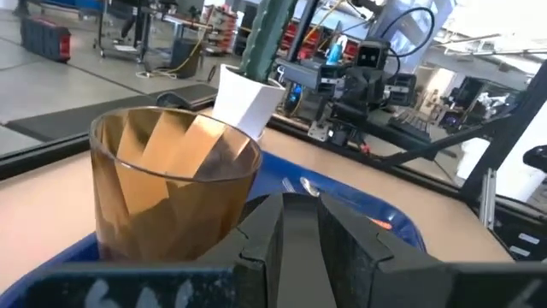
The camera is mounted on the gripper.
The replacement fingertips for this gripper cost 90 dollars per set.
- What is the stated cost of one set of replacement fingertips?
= 90 dollars
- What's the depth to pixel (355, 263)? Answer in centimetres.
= 7.4
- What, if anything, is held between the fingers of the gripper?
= Nothing appears to be held.
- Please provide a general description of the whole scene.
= A dark gripper reaches over a blue tray on a light tabletop, with a shiny gold-coloured cup at the left and a white pot holding a green, cactus-like object behind it. Beyond the table is a cluttered indoor workspace with metal framing, cables and assorted equipment on a grey floor.
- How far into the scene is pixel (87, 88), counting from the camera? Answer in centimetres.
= 271.4
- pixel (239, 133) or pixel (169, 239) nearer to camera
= pixel (169, 239)
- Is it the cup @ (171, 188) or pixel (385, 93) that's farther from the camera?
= pixel (385, 93)
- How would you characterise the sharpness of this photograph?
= Slightly soft and somewhat blurry.
